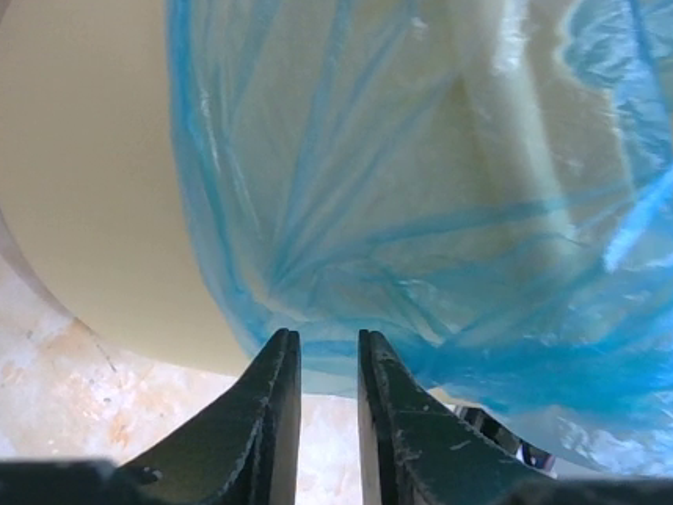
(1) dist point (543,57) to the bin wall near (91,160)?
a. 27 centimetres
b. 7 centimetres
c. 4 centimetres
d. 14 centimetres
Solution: d. 14 centimetres
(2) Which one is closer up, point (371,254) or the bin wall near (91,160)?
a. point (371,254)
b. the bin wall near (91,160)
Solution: a. point (371,254)
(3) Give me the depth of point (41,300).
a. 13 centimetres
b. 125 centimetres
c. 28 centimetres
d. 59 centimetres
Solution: c. 28 centimetres
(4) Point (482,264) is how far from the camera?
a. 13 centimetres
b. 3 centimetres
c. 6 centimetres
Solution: a. 13 centimetres
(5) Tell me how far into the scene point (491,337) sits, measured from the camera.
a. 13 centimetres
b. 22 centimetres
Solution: a. 13 centimetres
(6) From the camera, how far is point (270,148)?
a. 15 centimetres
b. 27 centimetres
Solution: a. 15 centimetres
